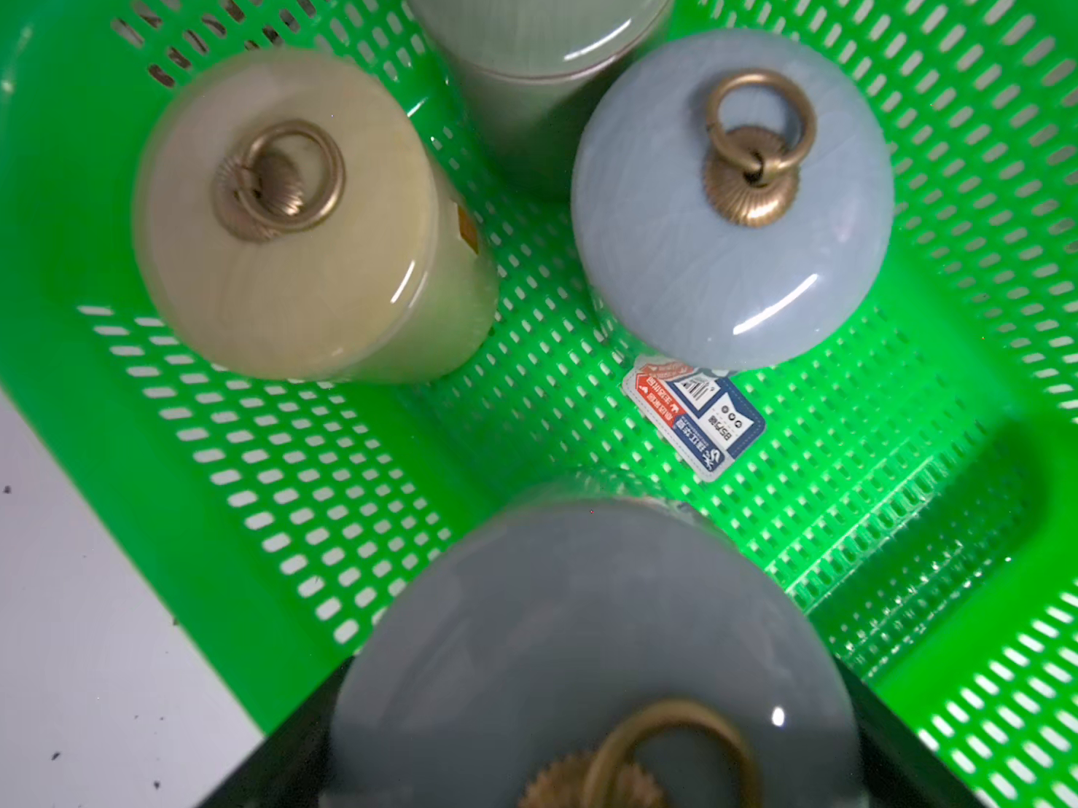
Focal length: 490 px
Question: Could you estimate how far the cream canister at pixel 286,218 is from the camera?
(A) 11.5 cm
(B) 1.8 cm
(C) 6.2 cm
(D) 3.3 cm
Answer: A

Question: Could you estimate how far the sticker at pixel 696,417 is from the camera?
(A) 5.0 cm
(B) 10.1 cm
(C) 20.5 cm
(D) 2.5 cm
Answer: C

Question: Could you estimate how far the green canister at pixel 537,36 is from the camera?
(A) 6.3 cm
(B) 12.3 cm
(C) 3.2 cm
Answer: B

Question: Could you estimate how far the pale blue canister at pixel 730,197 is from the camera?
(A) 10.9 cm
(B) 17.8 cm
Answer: A

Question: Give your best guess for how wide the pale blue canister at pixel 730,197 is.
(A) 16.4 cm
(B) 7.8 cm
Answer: B

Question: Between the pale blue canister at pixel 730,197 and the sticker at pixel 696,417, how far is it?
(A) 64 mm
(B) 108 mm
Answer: B

